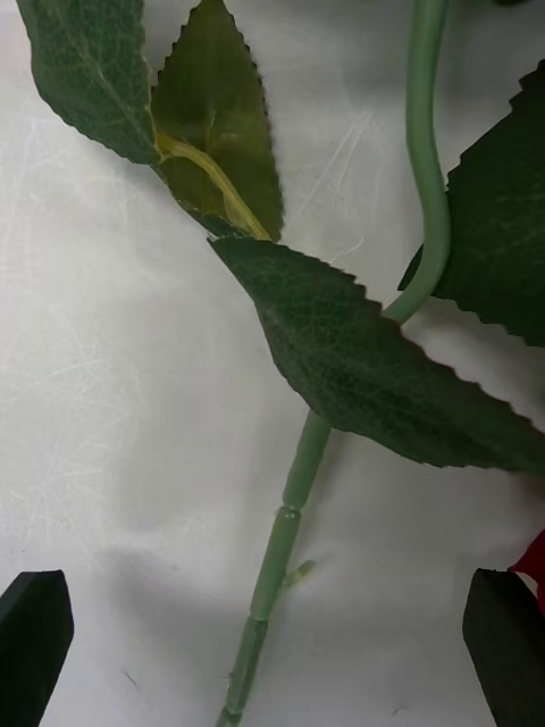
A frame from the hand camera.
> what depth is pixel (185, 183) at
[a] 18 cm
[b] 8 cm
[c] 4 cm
[b]
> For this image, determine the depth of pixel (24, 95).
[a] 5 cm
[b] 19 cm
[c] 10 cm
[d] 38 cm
[c]
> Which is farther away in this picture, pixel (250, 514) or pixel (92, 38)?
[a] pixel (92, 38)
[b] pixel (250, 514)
[b]
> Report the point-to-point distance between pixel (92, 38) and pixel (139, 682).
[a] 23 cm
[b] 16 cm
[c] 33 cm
[b]
